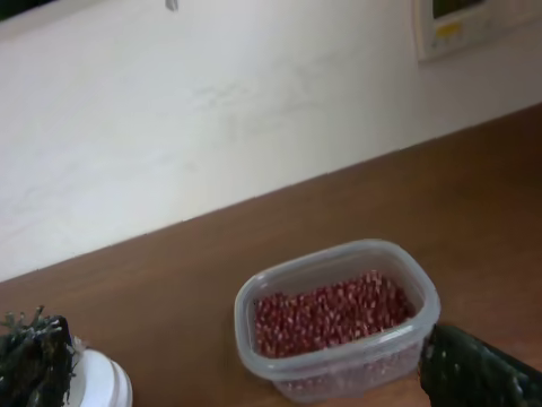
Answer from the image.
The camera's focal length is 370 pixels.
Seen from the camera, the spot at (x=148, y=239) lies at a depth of 65 cm.
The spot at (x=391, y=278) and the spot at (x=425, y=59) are 41 cm apart.
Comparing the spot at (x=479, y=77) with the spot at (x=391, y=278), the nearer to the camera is the spot at (x=391, y=278).
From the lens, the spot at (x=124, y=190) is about 63 cm away.
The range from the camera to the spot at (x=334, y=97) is 61 cm.
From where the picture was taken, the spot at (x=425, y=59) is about 59 cm away.
